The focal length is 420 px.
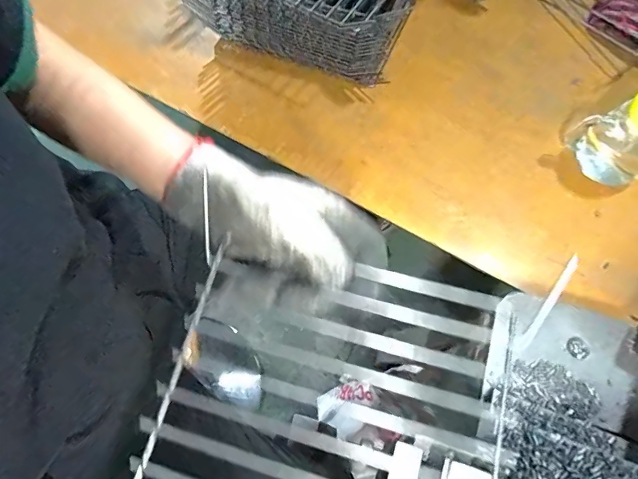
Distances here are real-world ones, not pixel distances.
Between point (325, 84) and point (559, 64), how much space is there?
33.0 centimetres

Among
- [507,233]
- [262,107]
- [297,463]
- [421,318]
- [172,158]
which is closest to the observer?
[172,158]

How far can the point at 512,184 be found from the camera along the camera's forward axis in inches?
21.88

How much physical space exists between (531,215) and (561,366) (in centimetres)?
20.4

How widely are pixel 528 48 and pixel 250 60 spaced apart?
1.337 feet

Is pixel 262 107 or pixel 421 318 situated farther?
pixel 262 107

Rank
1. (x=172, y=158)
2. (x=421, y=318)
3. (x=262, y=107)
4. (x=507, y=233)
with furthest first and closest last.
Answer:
(x=262, y=107) > (x=507, y=233) > (x=421, y=318) > (x=172, y=158)

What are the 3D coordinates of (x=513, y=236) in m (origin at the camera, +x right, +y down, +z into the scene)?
(0.236, -0.004, 0.529)

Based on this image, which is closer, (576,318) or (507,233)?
(576,318)

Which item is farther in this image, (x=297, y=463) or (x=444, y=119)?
(x=444, y=119)

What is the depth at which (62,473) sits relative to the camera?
1.062 ft

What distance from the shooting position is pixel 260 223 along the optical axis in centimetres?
24.8

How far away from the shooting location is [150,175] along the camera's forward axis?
0.952ft

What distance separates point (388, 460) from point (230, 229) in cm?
24.2

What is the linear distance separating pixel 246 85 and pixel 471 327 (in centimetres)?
43.6

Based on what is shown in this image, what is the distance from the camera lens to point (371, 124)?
1.910 ft

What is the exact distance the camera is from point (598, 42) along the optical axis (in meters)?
0.625

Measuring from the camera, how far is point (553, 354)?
415 millimetres

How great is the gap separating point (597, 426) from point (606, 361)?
0.202 feet

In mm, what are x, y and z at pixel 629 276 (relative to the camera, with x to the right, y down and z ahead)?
(360, 43, 512)

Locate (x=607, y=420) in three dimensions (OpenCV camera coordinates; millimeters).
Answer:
(258, 162, 392)

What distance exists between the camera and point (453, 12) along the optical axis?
0.665 metres

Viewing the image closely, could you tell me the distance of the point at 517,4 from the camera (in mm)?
667
